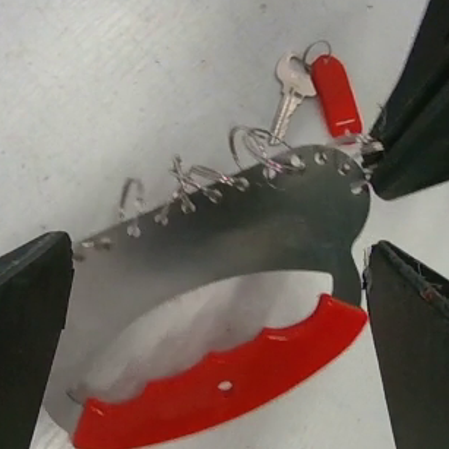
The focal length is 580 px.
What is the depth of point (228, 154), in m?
0.267
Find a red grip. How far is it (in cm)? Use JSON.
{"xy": [233, 382], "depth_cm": 21.6}
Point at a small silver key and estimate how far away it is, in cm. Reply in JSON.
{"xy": [299, 88], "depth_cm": 29.2}
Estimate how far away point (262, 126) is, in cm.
27.8
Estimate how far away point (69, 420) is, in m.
0.213
